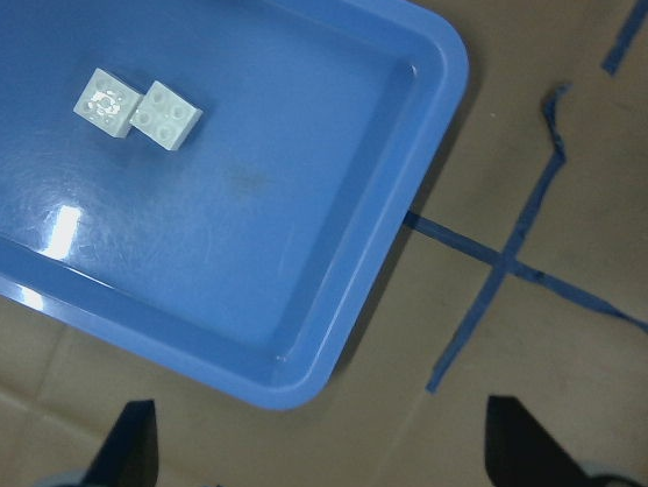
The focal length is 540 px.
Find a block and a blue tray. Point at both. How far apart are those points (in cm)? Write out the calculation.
Block: at (108, 103), depth ~ 34.5 cm
Blue tray: at (222, 258), depth ~ 37.1 cm
Gap across the image ~ 12.3 cm
Depth gap = 37.1 - 34.5 = 2.6 cm
Total distance = sqrt(gap across the image**2 + depth gap**2) = sqrt(12.3**2 + 2.6**2) = 12.6 cm
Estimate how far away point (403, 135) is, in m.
0.339
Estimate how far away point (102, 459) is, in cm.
11.5
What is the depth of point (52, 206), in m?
0.377
